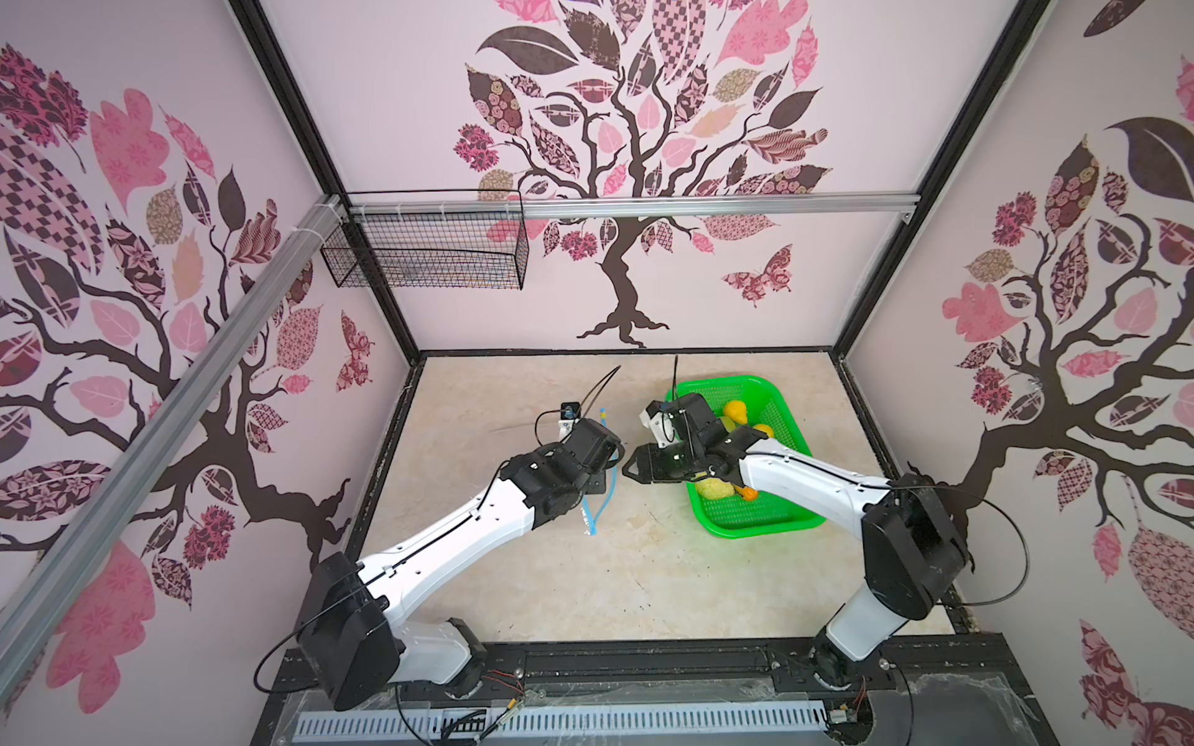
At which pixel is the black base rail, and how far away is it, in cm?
(977, 699), 72.9 cm
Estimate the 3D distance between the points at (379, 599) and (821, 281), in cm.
114.2
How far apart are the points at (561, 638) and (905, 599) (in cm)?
55.7
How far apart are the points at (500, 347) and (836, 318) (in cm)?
93.2
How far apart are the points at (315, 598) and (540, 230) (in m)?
0.818
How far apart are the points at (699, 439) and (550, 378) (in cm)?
59.4
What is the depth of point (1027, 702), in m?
0.724
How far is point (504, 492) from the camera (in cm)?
52.7
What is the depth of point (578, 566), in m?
0.880
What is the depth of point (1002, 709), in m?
0.720
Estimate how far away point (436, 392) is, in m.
1.163
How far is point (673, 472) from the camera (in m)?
0.761
